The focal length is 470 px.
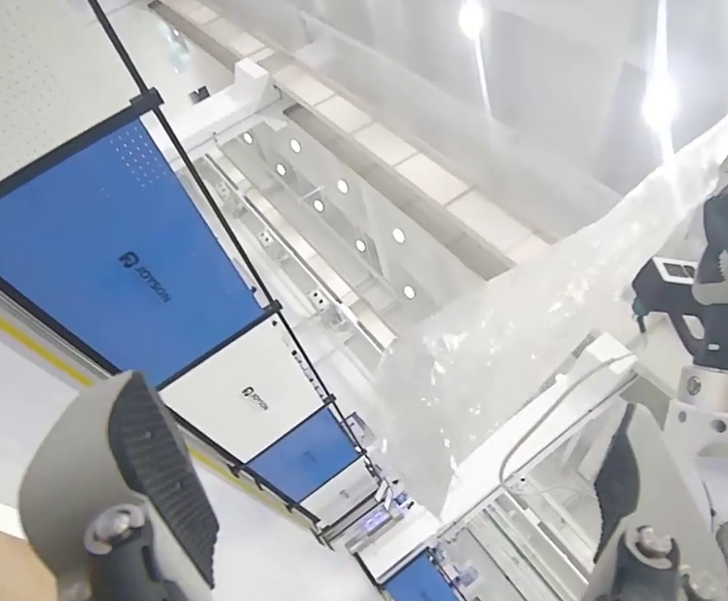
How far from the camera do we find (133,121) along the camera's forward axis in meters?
2.169

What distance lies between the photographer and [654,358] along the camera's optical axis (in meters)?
5.103

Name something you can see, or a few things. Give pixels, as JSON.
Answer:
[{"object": "film", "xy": [537, 299]}]

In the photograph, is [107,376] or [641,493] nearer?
[641,493]

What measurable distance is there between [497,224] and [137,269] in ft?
15.754

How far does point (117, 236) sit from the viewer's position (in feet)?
7.861

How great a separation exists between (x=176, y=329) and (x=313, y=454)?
216.8 cm

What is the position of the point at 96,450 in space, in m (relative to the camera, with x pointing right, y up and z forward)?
(-0.051, -0.028, 0.087)

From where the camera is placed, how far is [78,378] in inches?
97.79

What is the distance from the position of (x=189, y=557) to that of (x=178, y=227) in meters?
2.654

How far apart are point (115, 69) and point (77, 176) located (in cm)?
47.4

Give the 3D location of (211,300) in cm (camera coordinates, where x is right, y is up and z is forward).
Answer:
(-91.3, -0.4, 289.8)

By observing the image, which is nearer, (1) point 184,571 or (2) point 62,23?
(1) point 184,571

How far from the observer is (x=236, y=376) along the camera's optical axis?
3336 millimetres

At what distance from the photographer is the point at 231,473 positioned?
3.864 metres

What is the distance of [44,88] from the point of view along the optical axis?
1.942 m

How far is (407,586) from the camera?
5.575m
